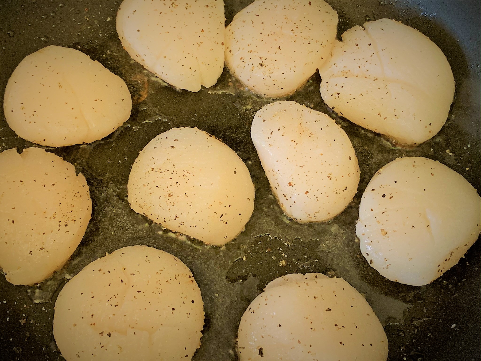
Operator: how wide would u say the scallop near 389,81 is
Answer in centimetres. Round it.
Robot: To fit around the scallop near 389,81, the fingers should spread 4 cm.
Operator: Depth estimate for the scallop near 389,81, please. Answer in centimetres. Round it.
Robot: The scallop near 389,81 appears at a camera distance of 14 cm.
